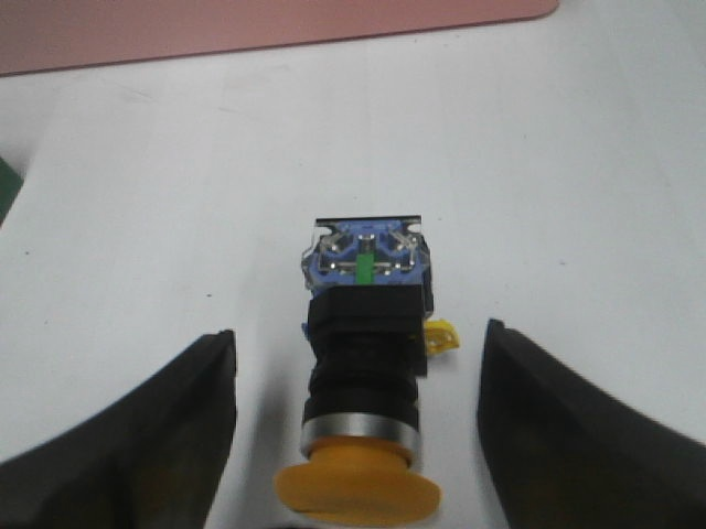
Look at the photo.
Pixel [499, 345] lies at roughly 11 cm from the camera.
Pixel [148, 430] appears at a camera distance of 8 cm.
Pixel [311, 260] has a depth from the camera of 16 cm.
Relative to the camera, pixel [621, 87] sits at a depth of 21 cm.
